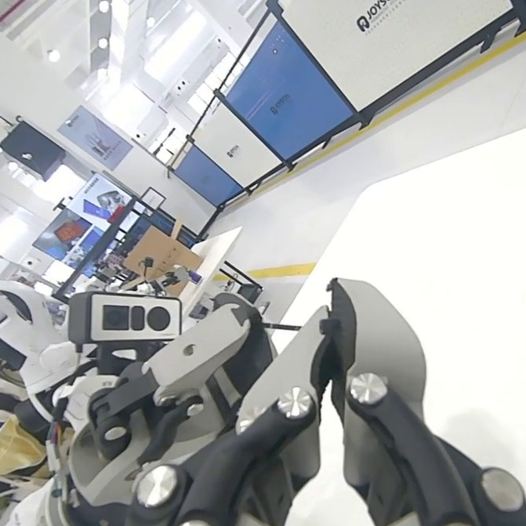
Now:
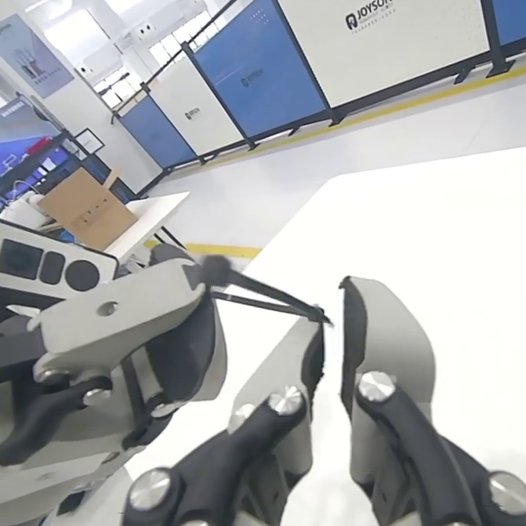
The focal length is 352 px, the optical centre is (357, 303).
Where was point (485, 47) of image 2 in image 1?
[507, 6]
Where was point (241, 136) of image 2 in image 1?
[278, 161]
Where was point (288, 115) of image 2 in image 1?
[319, 129]
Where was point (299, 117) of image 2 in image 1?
[329, 129]
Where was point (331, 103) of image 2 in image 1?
[357, 107]
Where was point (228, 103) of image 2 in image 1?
[262, 133]
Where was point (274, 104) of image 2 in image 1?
[304, 123]
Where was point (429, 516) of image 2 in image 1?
on the gripper
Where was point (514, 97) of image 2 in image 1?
out of view
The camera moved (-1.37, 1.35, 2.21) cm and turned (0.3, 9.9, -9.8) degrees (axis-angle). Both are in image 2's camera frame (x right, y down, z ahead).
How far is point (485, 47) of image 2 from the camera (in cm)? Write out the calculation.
In image 1: (507, 6)
Lens distortion: small
With the camera's turn undone = (507, 6) rotated by (-0.3, -9.9, 9.8) degrees = (483, 51)
Disparity in y = 51 − 47 = 4 px, too small to triangulate
Depth by eye ≈ 243.4 cm
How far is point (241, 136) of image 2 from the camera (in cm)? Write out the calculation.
In image 1: (278, 161)
Lens distortion: small
With the camera's turn undone = (278, 161) rotated by (-0.3, -9.9, 9.8) degrees = (239, 139)
Disparity in y = 139 − 136 = 3 px, too small to triangulate
Depth by eye ≈ 422.2 cm
